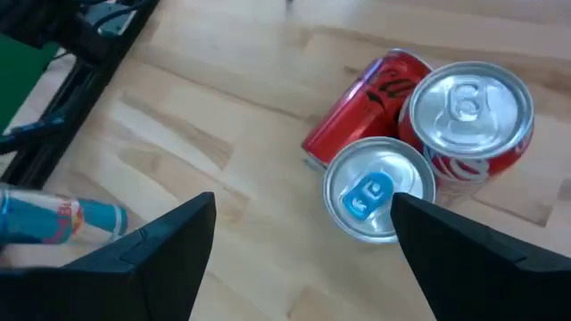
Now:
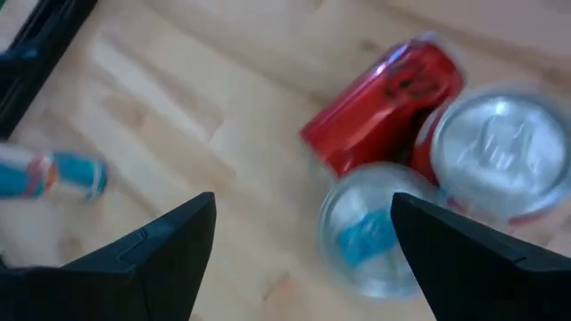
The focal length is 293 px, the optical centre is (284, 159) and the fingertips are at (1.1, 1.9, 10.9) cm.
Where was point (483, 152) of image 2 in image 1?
[451, 115]
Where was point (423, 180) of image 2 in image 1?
[408, 147]
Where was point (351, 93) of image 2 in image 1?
[340, 104]
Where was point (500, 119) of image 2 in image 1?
[459, 87]
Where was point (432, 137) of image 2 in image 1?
[409, 110]
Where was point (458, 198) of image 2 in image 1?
[439, 157]
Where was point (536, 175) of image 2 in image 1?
[498, 125]
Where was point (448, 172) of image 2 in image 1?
[426, 136]
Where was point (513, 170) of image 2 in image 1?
[479, 126]
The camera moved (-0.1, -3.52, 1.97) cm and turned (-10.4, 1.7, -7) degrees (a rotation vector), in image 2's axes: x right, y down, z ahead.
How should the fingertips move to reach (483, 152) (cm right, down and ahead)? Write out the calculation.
Same point in image 1: (451, 115)
Lens distortion: small
Without the rotation = (451, 115) rotated by (10.4, -1.7, 7) degrees = (453, 81)
Shift in y = 81 - 152 = -71 px
Pixels from centre = 81 - 159 = -78 px
Depth = (focal length * move down - pixels from centre * move ahead) / shift = (293 * (-3.52) - (-78) * 1.97) / (-71) = (-1031.36 - (-153.66)) / (-71) = -877.7 / (-71) = 12.4 cm
Right of the camera = (x - centre x) * depth / focal length = (483 - 284) * 12.4 / 293 = 8.4 cm
Down from the camera = (y - centre y) * depth / focal length = (152 - 159) * 12.4 / 293 = -0.3 cm
From the fingertips = (right, down, depth) - fingertips = (8.4, -0.3, 12.4) - (1.1, 1.9, 10.9) = (7.3, -2.2, 1.5) cm
If I closed now, would that point be between the fingertips? no
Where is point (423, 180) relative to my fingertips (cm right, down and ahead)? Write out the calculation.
Same point in image 1: (408, 147)
Lens distortion: small
Without the rotation = (408, 147) rotated by (10.4, -1.7, 7) degrees = (404, 108)
Shift in y = 108 - 180 = -72 px
Pixels from centre = 108 - 159 = -51 px
Depth = (focal length * move down - pixels from centre * move ahead) / shift = (293 * (-3.52) - (-51) * 1.97) / (-72) = (-1031.36 - (-100.47)) / (-72) = -930.89 / (-72) = 12.9 cm
Right of the camera = (x - centre x) * depth / focal length = (423 - 284) * 12.9 / 293 = 6.1 cm
Down from the camera = (y - centre y) * depth / focal length = (180 - 159) * 12.9 / 293 = 0.9 cm
From the fingertips = (right, down, depth) - fingertips = (6.1, 0.9, 12.9) - (1.1, 1.9, 10.9) = (5.0, -1.0, 2.0) cm
If I closed now, would that point be between the fingertips? no
